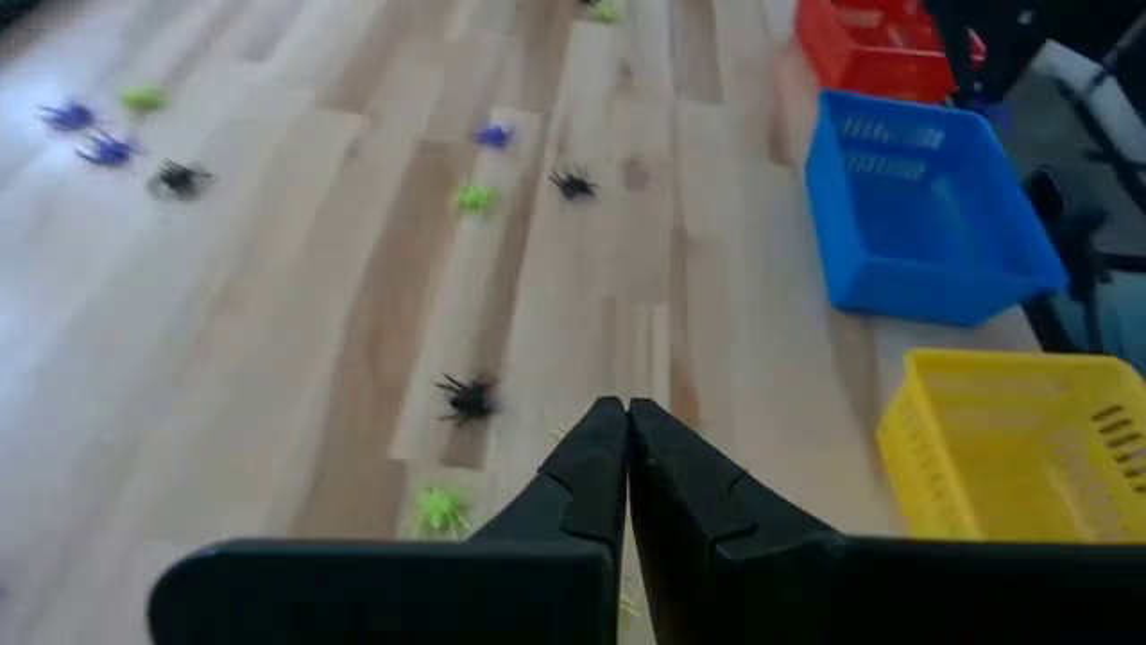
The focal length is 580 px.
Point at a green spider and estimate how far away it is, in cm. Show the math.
Pixel: (443, 507)
Edges: (418, 511), (466, 511)
Apparent size = 466 - 418 = 48 px
Actual size ≈ 2.1 cm
Distance from the camera = focal length * actual size / apparent size = 580 * 2.1 / 48 = 25.4 cm
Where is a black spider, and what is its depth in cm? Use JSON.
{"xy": [471, 396], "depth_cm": 29.4}
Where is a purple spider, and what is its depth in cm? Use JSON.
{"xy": [74, 117], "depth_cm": 38.4}
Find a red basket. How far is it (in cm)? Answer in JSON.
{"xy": [892, 33], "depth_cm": 54.4}
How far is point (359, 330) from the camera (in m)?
0.310
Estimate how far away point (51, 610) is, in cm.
22.4
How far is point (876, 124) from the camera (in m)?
0.395
